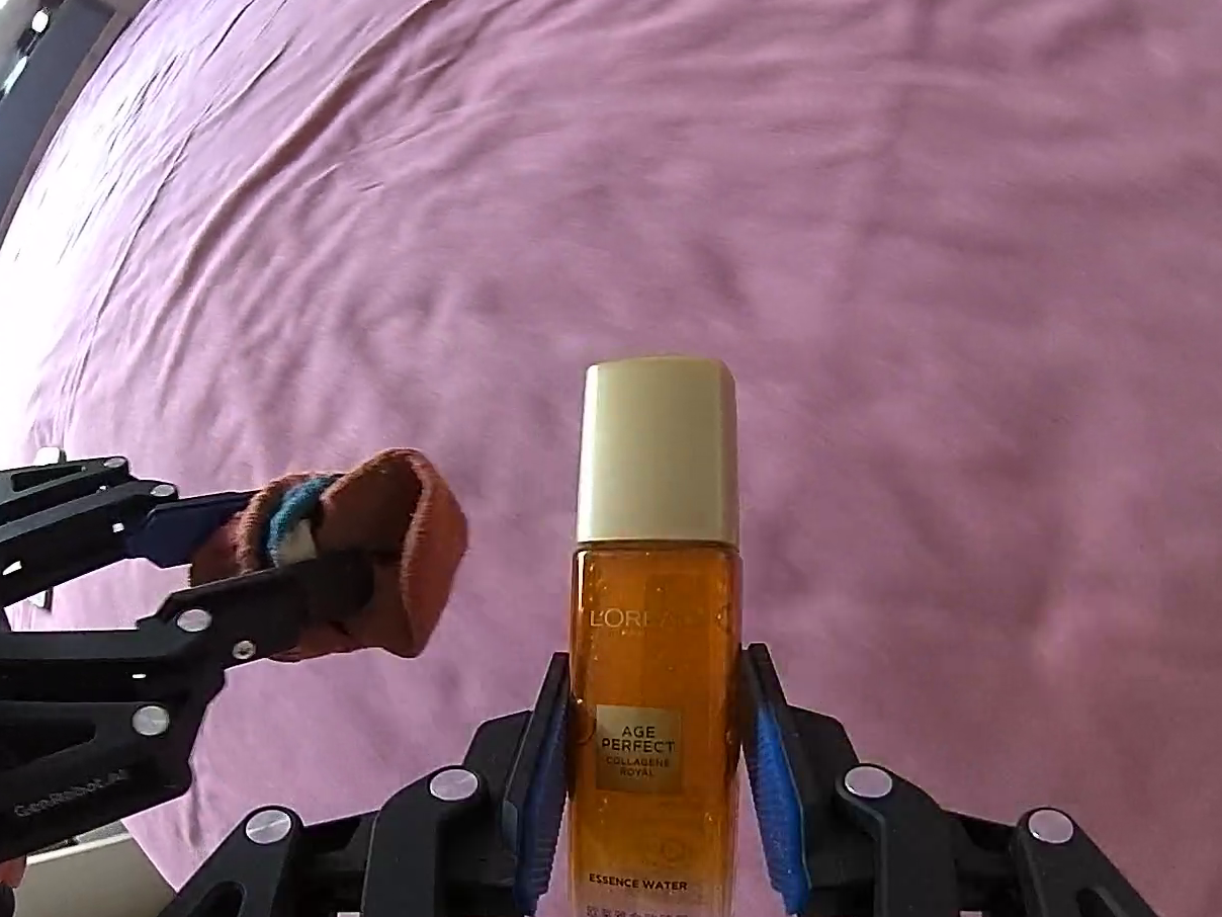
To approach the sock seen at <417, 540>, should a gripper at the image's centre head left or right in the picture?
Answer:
left
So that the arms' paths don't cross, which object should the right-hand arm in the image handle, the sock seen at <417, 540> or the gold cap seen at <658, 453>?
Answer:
the gold cap
